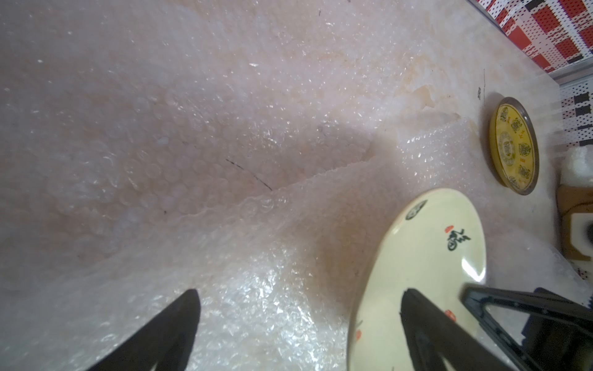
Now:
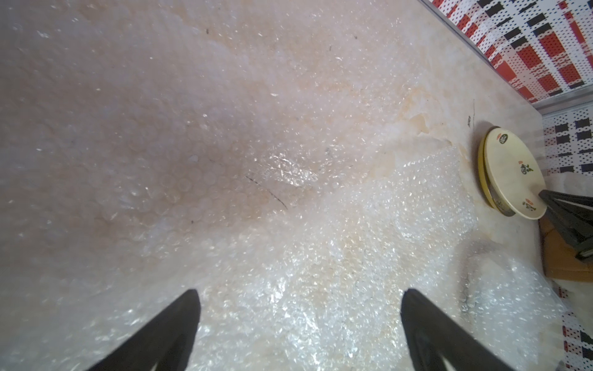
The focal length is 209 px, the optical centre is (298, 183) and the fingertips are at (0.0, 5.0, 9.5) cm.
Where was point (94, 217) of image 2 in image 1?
[46, 210]
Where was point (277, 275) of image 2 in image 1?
[265, 268]
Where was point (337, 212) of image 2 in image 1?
[332, 196]
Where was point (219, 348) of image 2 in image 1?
[201, 350]
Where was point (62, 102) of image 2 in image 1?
out of view
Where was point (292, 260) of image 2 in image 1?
[282, 250]
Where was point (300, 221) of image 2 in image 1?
[291, 207]
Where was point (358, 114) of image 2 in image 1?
[353, 86]
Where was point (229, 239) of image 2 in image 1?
[208, 230]
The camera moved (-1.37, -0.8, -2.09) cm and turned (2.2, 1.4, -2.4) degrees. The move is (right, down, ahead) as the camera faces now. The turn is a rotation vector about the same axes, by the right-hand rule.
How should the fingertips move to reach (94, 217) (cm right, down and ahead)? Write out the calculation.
Match in image 1: (46, 210)
Lens distortion: small
With the camera's turn undone = (46, 210) rotated by (-2.2, -1.4, 2.4) degrees = (31, 208)
Disparity in x = 31 - 94 = -63 px
Pixels from centre = 31 - 298 = -267 px
Depth = (focal length * move right - pixels from centre * move ahead) / disparity = (209 * (-1.37) - (-267) * (-2.09)) / (-63) = (-286.33 - 558.03) / (-63) = -844.36 / (-63) = 13.4 cm
Right of the camera = (x - centre x) * depth / focal length = (94 - 298) * 13.4 / 209 = -13.1 cm
Down from the camera = (y - centre y) * depth / focal length = (217 - 183) * 13.4 / 209 = 2.2 cm
Offset = (right, down, depth) - fingertips = (-13.1, 2.2, 13.4) - (0.0, 5.0, 9.5) = (-13.1, -2.8, 3.9) cm
Between the fingers? no
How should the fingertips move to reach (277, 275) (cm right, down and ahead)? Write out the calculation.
Match in image 1: (265, 268)
Lens distortion: small
With the camera's turn undone = (265, 268) rotated by (-2.2, -1.4, 2.4) degrees = (255, 276)
Disparity in x = 255 - 277 = -22 px
Pixels from centre = 255 - 298 = -43 px
Depth = (focal length * move right - pixels from centre * move ahead) / disparity = (209 * (-1.37) - (-43) * (-2.09)) / (-22) = (-286.33 - 89.87) / (-22) = -376.2 / (-22) = 17.1 cm
Right of the camera ≈ -1.8 cm
Down from the camera ≈ 7.1 cm
Offset = (right, down, depth) - fingertips = (-1.8, 7.1, 17.1) - (0.0, 5.0, 9.5) = (-1.8, 2.1, 7.6) cm
Between the fingers? no
